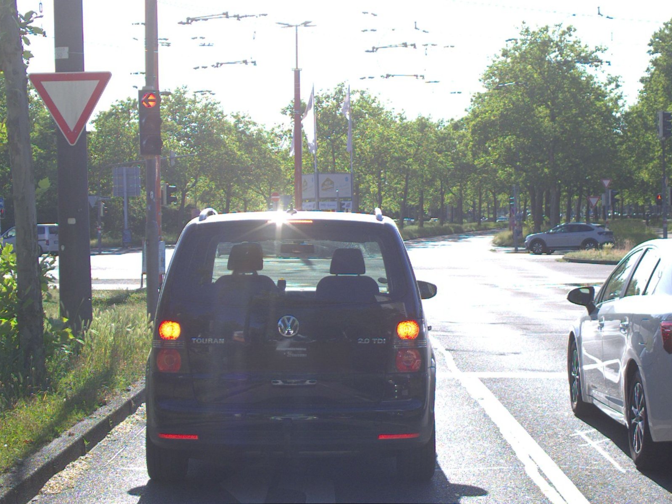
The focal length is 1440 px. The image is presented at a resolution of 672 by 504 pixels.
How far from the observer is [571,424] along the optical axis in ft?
37.4

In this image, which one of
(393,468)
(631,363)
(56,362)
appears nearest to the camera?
(393,468)

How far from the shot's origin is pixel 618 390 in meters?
10.2

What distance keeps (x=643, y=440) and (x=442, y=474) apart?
160 cm

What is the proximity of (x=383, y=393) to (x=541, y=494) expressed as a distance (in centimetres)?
116

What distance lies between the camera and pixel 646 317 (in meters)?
9.14

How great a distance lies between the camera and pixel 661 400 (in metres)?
8.62

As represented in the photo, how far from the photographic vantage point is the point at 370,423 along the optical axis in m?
7.95

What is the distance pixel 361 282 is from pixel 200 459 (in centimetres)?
141

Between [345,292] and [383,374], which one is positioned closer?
[383,374]

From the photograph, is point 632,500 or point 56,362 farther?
point 56,362

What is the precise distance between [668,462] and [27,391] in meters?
5.44

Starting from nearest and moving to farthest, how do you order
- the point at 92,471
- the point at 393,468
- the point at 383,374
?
the point at 383,374 < the point at 393,468 < the point at 92,471

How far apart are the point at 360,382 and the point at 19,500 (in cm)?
194

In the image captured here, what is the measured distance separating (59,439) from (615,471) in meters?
3.60

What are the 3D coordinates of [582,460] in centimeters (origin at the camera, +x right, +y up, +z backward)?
(163, -137, -950)

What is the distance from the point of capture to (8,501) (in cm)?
739

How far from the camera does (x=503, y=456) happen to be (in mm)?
9763

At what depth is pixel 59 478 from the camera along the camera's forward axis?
847 centimetres

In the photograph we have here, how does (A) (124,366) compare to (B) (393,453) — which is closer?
(B) (393,453)

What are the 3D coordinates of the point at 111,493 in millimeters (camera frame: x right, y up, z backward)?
(-1306, -1390, -8356)

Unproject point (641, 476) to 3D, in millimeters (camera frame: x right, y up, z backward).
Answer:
(1893, -1385, -8936)

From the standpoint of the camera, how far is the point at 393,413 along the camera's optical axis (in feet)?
26.2
